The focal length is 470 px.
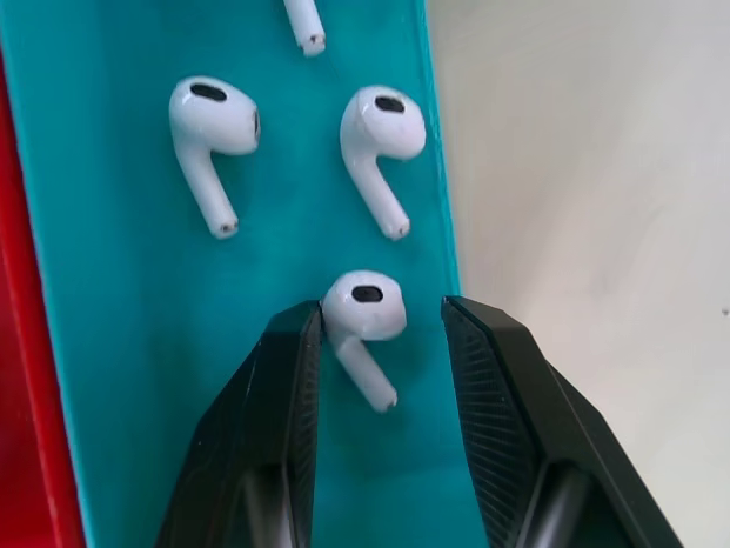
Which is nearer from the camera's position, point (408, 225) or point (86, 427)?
point (86, 427)

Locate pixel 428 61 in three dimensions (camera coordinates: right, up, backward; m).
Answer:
(0.015, 0.051, -0.111)

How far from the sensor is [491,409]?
0.233 feet

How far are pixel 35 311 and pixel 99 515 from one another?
0.106ft

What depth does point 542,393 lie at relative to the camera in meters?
0.065

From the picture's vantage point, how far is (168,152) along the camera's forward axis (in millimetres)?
93

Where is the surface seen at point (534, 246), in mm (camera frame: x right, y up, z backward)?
(46, 8, -127)

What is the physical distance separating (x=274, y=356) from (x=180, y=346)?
0.118ft

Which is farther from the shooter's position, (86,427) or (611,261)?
(611,261)

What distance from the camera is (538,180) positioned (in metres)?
0.126

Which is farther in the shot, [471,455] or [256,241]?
[256,241]

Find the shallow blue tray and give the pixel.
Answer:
(119, 346)

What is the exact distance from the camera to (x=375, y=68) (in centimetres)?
11.0

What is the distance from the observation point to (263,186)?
10.6 cm

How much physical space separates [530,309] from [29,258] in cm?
11.3

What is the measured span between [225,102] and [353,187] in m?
0.033

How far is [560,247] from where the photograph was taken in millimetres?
128

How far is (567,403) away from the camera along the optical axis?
6.4 cm
